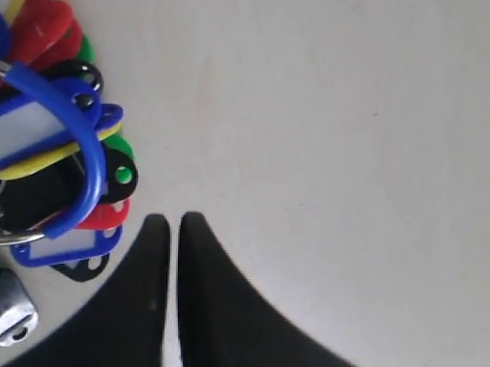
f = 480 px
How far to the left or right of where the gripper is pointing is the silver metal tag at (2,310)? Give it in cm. Left 7.0cm.
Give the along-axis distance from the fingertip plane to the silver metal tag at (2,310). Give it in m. ~0.054m.
